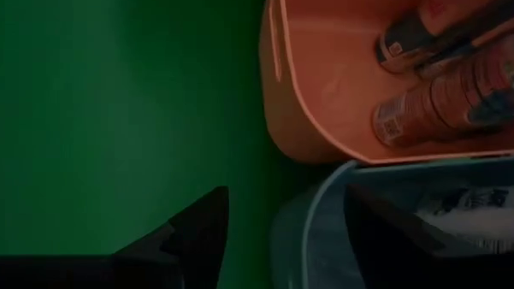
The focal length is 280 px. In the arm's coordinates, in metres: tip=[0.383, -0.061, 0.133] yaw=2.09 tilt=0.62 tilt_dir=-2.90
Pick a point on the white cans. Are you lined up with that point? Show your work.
White cans: pixel (457, 96)
Going straight down, the gripper lands at: (235, 206)
Gap right in the picture ≈ 0.146 m
Gap up in the picture ≈ 0.077 m
Picture right, in the arm's axes = (cos(yaw), sin(yaw)) = (cos(2.09), sin(2.09)) = (-0.496, 0.868)
Picture up, in the arm's axes = (-sin(yaw), cos(yaw)) = (-0.868, -0.496)
Move = gap right · picture right + gap up · picture up = 0.146 · (-0.496, 0.868) + 0.077 · (-0.868, -0.496) = (-0.139, 0.089) m
Target = tip + move = (0.383, -0.061) + (-0.139, 0.089) = (0.244, 0.028) m
Distance to move = √((-0.139)² + 0.089²) = 0.165 m
Lined up (within 0.02 m)? 0.165 ≥ 0.02, so no
